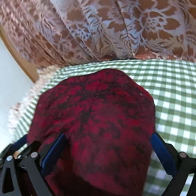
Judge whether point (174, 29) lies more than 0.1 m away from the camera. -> yes
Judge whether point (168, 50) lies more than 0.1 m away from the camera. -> yes
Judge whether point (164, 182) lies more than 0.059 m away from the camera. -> yes
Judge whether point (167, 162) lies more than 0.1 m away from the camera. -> no
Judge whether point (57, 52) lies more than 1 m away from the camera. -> no
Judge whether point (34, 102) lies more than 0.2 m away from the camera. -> yes
